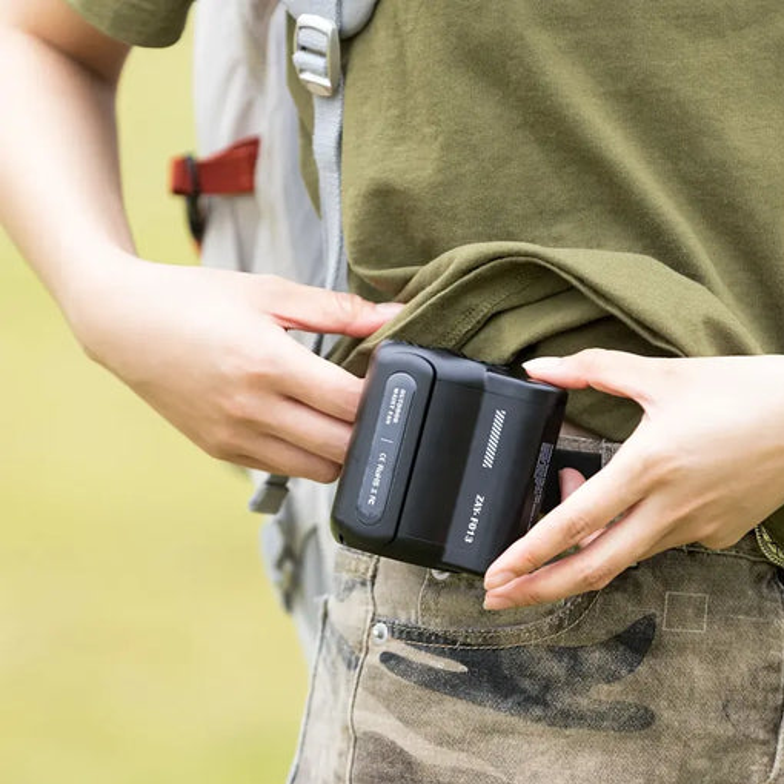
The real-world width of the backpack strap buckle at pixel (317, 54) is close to 1.9 cm.
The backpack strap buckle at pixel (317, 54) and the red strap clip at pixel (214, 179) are 20.4 cm apart.
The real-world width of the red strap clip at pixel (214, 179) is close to 2.5 cm.
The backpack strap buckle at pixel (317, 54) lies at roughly 100.8 cm from the camera.
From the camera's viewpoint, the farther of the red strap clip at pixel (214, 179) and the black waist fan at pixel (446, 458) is the red strap clip.
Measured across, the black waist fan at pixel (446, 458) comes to 8.3 cm.
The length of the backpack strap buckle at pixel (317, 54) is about 3.5 cm.
